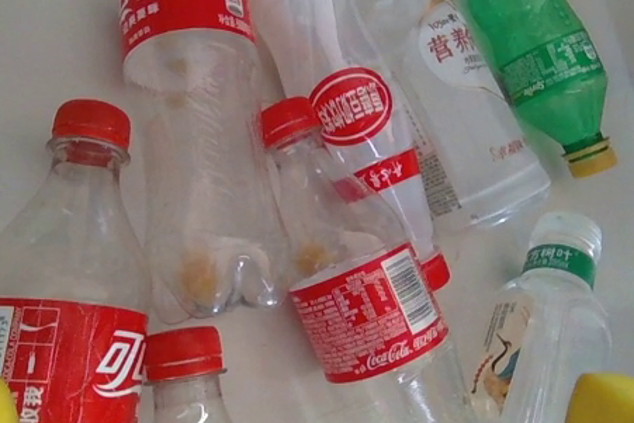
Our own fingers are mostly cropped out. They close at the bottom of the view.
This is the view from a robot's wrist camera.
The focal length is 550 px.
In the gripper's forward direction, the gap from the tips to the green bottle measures 30.2 cm.
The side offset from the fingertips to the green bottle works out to 17.4 cm right.
